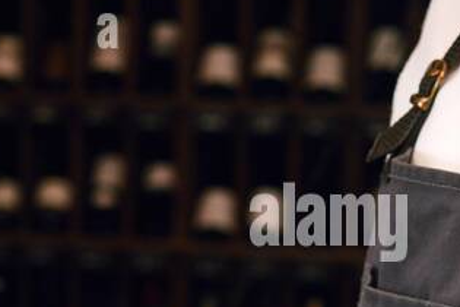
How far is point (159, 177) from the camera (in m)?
5.086
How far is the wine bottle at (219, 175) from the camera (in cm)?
501.2
